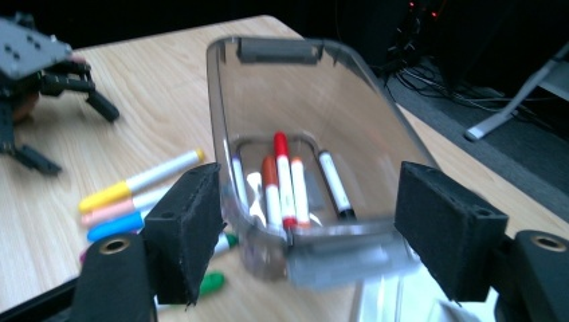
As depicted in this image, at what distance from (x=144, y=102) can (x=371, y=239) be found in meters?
0.356

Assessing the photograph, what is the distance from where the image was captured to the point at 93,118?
371 mm

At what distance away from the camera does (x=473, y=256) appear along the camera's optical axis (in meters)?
0.067

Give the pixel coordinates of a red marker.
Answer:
[283,176]

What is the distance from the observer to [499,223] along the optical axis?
0.064 metres

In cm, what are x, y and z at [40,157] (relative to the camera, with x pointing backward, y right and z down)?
(-28.6, -24.0, -0.3)

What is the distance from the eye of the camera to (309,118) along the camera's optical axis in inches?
15.57

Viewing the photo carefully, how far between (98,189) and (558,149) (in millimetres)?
2134

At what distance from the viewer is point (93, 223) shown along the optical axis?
0.271 metres

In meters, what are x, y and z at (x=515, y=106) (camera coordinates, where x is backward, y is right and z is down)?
(-1.584, 1.269, -0.298)

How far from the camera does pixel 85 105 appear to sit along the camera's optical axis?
1.262 feet

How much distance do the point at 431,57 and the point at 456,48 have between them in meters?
0.347

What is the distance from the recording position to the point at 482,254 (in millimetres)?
67

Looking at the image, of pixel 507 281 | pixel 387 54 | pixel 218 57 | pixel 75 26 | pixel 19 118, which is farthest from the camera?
pixel 387 54

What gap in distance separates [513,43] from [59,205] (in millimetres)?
2175

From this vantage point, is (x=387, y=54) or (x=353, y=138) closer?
(x=353, y=138)

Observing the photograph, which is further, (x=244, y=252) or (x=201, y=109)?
(x=201, y=109)

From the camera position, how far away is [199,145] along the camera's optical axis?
369 mm
